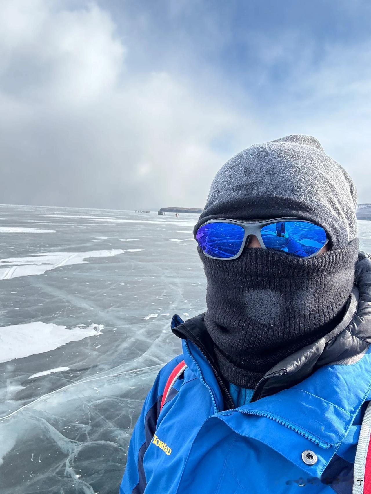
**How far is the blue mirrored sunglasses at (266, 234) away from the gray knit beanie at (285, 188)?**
~5.4 centimeters

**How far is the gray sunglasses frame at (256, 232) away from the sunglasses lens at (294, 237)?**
~4.1 centimeters

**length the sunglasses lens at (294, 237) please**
That's around 6.8 centimeters.

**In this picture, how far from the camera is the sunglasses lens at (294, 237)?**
It's roughly 39.8 centimeters from the lens.

